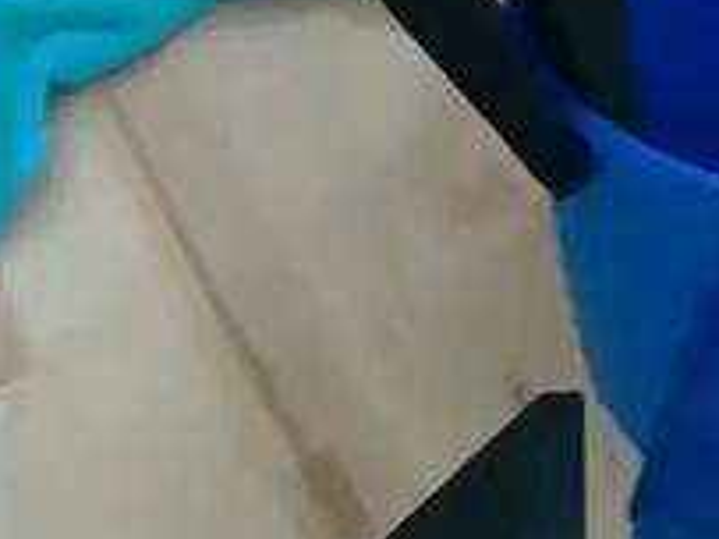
- dist the surface at <703, 441> to the surface at <239, 86> (inches): 13.3
- the surface at <239, 86> range from camera (inches): 17.0
- the surface at <703, 441> vs the surface at <497, 406> closest: surface at <703, 441>
- range to the surface at <224, 147> (inches): 16.6
- the surface at <313, 349> depth (inches): 15.4
- camera range to the surface at <161, 370> (inches): 15.3
